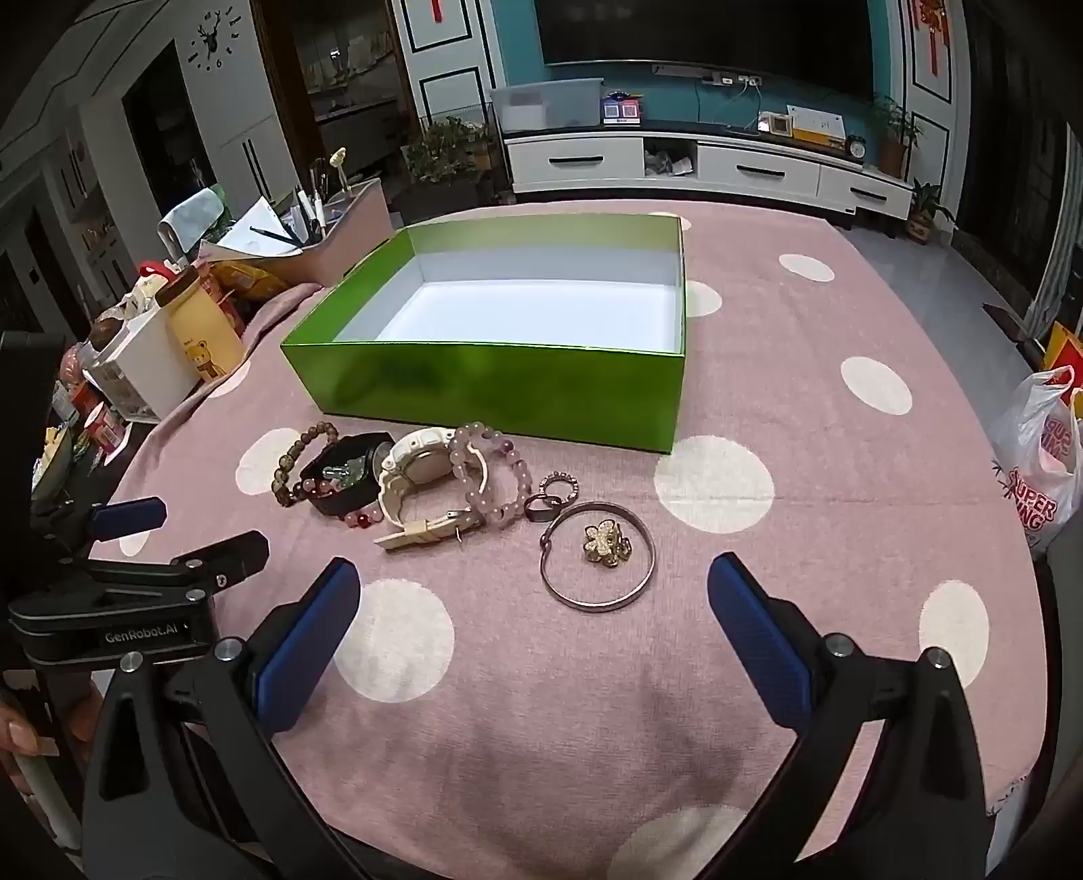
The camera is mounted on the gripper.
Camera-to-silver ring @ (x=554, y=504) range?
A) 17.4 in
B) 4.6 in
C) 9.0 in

C

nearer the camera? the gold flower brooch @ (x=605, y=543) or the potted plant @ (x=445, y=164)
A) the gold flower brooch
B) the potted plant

A

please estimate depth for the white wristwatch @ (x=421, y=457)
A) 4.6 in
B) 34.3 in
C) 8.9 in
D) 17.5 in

C

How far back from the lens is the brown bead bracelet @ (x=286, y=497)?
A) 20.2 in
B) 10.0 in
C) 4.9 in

B

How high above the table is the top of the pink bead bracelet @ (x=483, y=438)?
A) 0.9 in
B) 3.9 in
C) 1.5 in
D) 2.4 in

C

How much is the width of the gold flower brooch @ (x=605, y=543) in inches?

0.9 in

